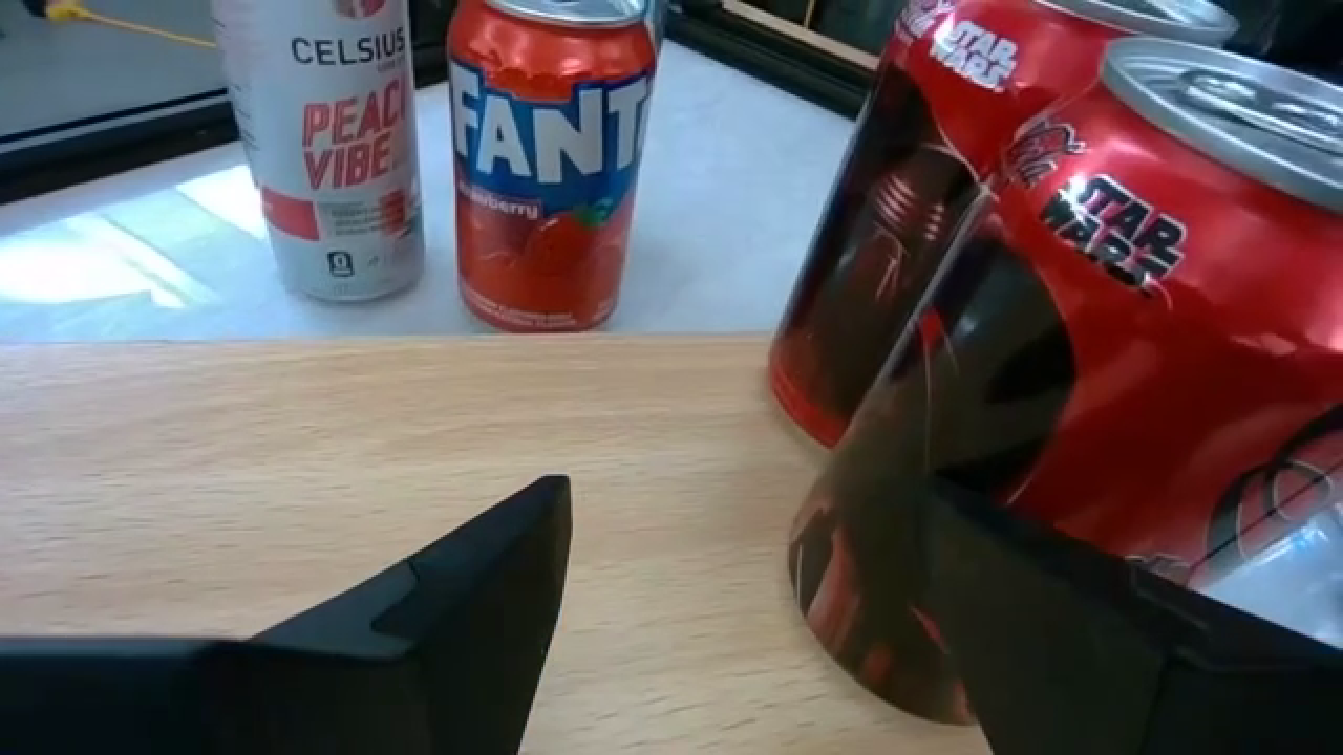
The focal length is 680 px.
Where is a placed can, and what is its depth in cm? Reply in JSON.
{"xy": [548, 59], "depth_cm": 19.2}
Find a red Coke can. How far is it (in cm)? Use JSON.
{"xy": [1106, 386], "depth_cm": 8.6}
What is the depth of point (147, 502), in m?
0.15
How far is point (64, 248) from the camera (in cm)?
25.7
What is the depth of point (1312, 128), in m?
0.09
